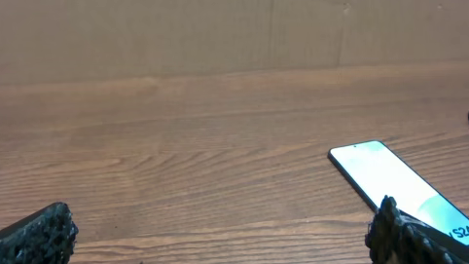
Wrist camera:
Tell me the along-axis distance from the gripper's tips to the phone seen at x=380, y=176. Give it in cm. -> Approx. 20.9 centimetres
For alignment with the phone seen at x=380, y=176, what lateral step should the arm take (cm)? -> 17.0 centimetres to the right
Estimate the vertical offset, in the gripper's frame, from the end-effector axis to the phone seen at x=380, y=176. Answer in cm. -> 14.9 centimetres down
